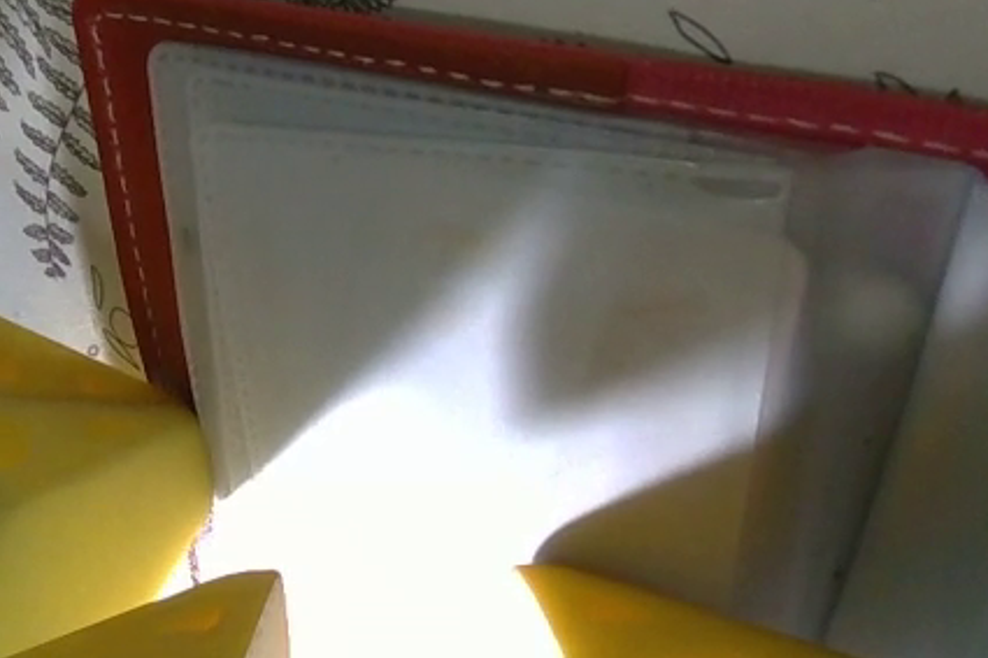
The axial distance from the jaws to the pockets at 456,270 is 5 mm.
